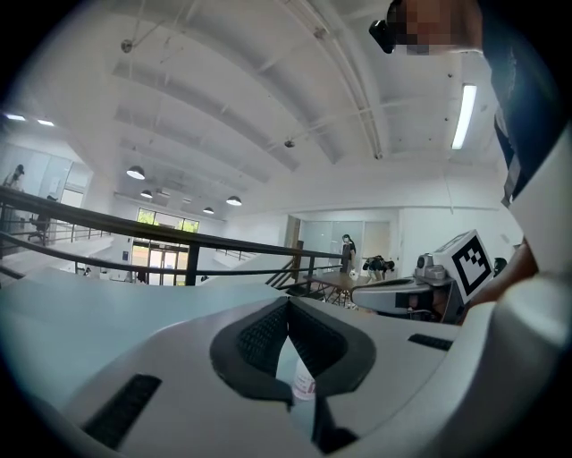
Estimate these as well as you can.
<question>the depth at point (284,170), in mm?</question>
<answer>4430 millimetres</answer>
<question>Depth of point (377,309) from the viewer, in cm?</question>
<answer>13.3 centimetres</answer>
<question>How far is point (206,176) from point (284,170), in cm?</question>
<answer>300.6 centimetres</answer>
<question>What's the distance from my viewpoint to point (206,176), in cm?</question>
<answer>452.8 centimetres</answer>
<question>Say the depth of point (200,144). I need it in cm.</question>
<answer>333.1 centimetres</answer>
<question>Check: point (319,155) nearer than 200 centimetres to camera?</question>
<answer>No</answer>
